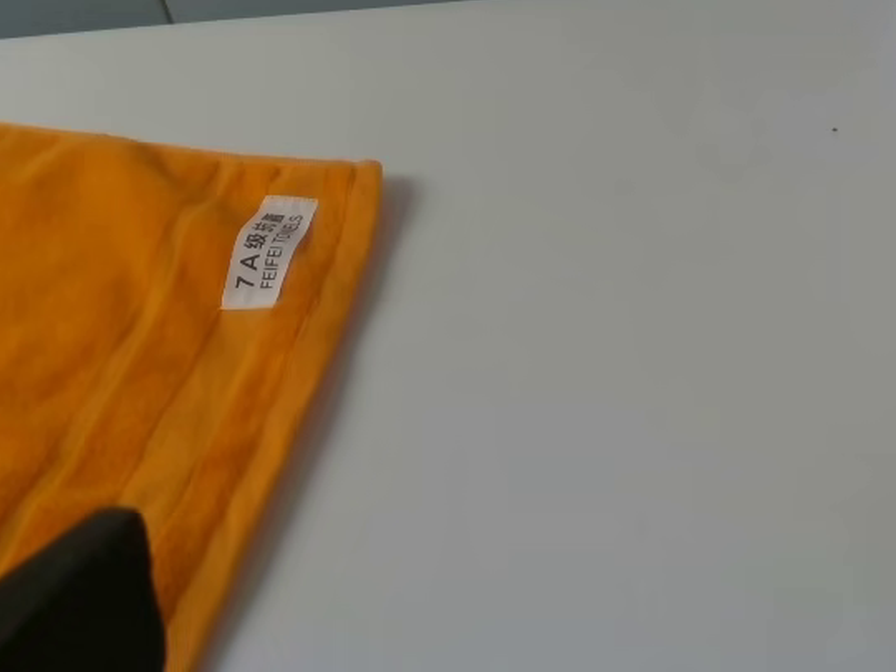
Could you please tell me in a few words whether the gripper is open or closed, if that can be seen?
Can't tell from this view
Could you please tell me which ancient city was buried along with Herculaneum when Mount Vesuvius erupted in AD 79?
Pompeii was buried along with Herculaneum in that eruption.
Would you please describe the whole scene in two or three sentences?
An orange towel lies on a plain, pale grey-white surface, with a white label printed in dark text near its corner. A dark, blurry shape, probably part of the gripper, shows at the lower left. The rest of the surface is mostly bare apart from a tiny dark speck.
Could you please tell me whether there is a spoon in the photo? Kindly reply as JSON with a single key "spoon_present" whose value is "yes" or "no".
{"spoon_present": "no"}
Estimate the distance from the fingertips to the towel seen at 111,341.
39.4 cm.
